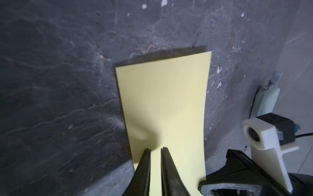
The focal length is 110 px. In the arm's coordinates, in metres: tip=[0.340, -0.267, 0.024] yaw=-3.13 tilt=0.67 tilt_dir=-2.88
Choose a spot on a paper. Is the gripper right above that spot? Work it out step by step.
Paper: at (162, 101)
Where the gripper would land: (147, 147)
Error right in the picture ≈ 0.013 m
Error up in the picture ≈ 0.042 m
Picture right, in the arm's axes = (cos(yaw), sin(yaw)) = (cos(-3.13), sin(-3.13)) = (-1.000, -0.012)
Picture up, in the arm's axes = (-sin(yaw), cos(yaw)) = (0.012, -1.000)
Move = error right × picture right + error up × picture up = 0.013 × (-1.000, -0.012) + 0.042 × (0.012, -1.000) = (-0.012, -0.042) m
New position = tip + move = (0.340, -0.267) + (-0.012, -0.042) = (0.328, -0.309) m
Distance to move = √((-0.012)² + (-0.042)²) = 0.044 m
Lined up (within 0.02 m)? 0.044 ≥ 0.02, so no
